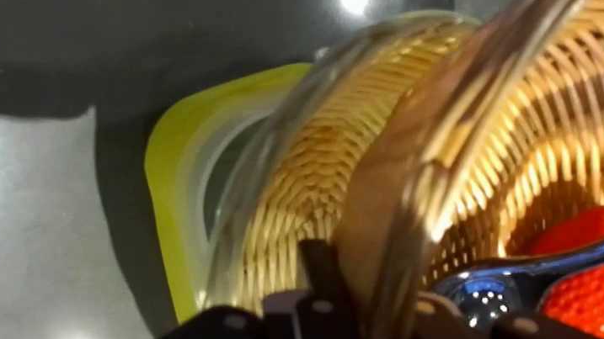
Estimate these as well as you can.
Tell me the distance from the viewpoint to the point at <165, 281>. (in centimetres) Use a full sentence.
The range from the camera to the point at <165, 281> is 27.7 cm.
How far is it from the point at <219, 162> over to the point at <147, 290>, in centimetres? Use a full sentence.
The distance from the point at <219, 162> to the point at <147, 290> is 8.4 cm.
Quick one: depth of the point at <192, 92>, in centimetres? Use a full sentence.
From the viewpoint of this photo, the point at <192, 92> is 26.0 cm away.
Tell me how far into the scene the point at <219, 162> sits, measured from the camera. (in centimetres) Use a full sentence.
The distance between the lens and the point at <219, 162> is 22.7 cm.
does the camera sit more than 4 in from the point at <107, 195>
yes
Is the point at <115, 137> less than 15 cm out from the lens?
no
